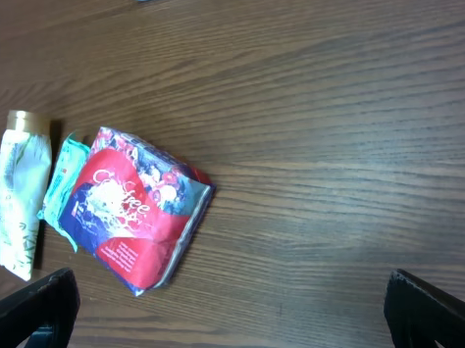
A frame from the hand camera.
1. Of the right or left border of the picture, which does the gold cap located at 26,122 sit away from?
Right.
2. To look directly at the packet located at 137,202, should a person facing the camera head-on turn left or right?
Right.
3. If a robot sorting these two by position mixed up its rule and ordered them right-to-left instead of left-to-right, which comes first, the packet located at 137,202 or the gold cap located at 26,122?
The packet.
